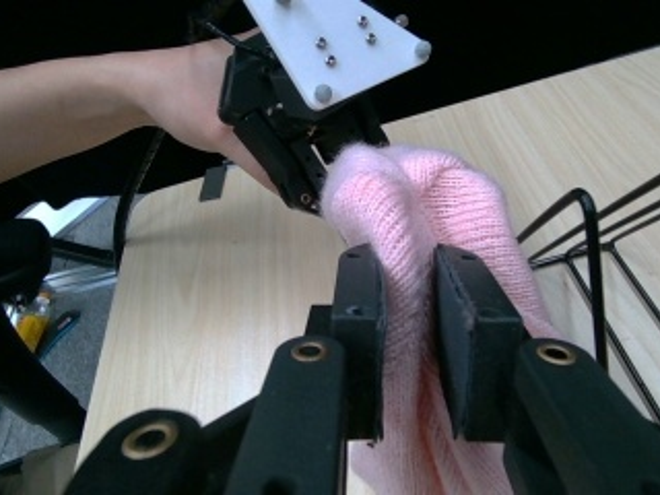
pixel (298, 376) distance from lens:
65mm
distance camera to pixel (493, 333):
72mm
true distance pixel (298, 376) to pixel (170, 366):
296mm
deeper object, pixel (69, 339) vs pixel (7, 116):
pixel (69, 339)
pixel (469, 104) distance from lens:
427mm
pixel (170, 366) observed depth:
331mm
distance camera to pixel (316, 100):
184mm
